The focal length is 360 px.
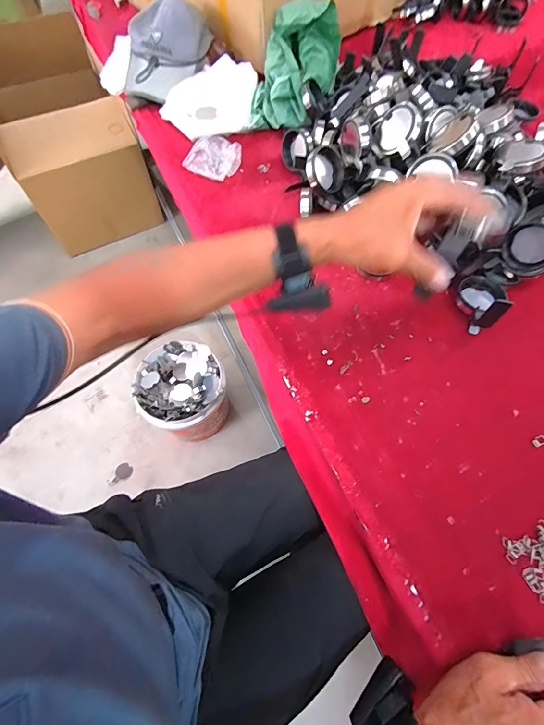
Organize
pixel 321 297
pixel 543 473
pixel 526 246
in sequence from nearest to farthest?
pixel 321 297 < pixel 543 473 < pixel 526 246

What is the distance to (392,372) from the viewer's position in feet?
1.67

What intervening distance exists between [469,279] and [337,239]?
320 millimetres

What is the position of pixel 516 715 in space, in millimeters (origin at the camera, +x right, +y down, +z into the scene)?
(199, 288, 295)

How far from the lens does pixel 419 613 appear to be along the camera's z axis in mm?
386

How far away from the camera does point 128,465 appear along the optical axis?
1.12m

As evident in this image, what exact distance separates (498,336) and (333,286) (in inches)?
9.92

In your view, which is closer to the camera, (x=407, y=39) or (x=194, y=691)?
(x=194, y=691)

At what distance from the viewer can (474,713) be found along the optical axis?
1.007ft

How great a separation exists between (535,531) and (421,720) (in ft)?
0.75

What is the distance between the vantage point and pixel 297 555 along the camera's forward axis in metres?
0.49

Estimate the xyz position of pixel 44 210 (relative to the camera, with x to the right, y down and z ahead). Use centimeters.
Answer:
(-80.1, -53.7, 127.6)

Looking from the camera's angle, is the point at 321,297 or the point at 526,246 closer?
the point at 321,297

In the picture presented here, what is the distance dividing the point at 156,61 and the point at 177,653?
1.04 meters

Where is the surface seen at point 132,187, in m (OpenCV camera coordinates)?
(-0.511, -0.642, 1.326)

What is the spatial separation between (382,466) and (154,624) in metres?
0.31

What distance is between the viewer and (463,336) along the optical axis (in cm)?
53.0

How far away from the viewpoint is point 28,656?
222 mm

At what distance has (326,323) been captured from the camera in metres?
0.55

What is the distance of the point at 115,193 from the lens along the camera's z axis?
1.32 meters

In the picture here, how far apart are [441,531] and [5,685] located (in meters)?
0.41

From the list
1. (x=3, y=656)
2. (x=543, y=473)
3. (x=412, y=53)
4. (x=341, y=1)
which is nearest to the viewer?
(x=3, y=656)
